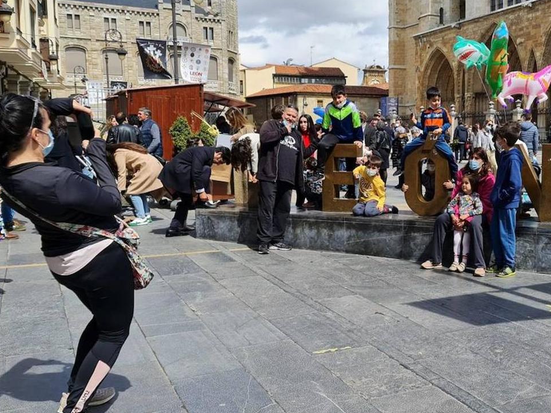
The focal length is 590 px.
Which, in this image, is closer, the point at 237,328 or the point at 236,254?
the point at 237,328

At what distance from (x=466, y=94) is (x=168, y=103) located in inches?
1088

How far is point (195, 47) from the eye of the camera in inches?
591

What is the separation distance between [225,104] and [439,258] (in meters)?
18.1

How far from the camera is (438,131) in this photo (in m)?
6.98

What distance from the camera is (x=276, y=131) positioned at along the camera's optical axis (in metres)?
7.48

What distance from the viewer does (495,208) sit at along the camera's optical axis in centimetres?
597

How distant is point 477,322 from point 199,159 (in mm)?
5032

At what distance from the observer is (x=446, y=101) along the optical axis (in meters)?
43.4

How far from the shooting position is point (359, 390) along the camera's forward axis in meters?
3.44

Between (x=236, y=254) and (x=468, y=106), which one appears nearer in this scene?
(x=236, y=254)

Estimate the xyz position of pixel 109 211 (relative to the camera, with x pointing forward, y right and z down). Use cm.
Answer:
(284, -79, 2)

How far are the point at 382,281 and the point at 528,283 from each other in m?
1.42

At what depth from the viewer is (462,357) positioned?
3.88 meters

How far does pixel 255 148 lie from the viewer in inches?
313

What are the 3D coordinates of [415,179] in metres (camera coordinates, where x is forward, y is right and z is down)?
(7.03, 1.68, -0.32)

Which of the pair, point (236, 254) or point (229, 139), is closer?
point (236, 254)

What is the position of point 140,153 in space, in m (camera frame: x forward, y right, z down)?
(9.88, -2.23, -0.87)

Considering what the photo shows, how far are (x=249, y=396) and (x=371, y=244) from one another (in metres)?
4.02

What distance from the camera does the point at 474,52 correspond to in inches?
918

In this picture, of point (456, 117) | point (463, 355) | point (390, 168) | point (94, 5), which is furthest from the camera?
point (94, 5)

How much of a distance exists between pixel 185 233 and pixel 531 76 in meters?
18.1

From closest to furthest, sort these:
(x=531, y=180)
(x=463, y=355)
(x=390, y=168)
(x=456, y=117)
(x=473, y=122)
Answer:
(x=463, y=355) → (x=531, y=180) → (x=390, y=168) → (x=456, y=117) → (x=473, y=122)
